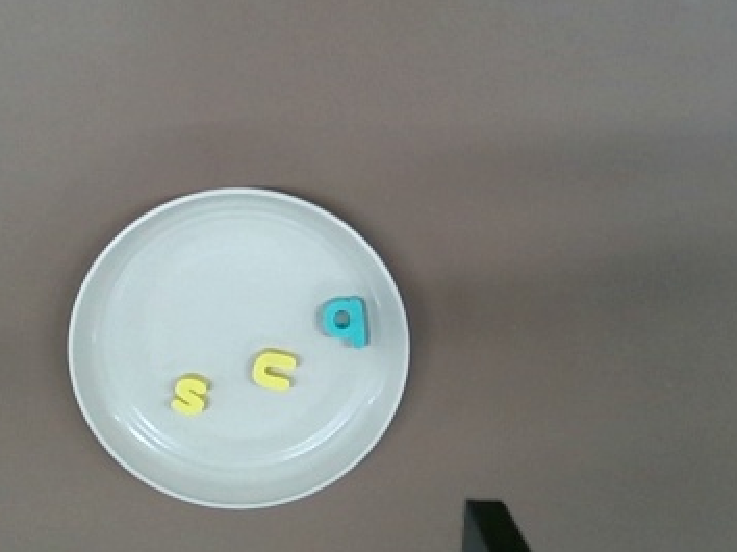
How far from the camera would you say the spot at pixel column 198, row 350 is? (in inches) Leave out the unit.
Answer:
19.2
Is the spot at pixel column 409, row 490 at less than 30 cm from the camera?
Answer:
no
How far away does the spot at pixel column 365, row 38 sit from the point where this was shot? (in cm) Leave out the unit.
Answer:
45.2
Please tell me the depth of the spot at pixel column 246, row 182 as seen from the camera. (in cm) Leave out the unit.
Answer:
46.7
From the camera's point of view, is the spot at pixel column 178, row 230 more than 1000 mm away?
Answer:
no
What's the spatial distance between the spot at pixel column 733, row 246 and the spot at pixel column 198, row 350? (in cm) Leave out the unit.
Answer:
33.2
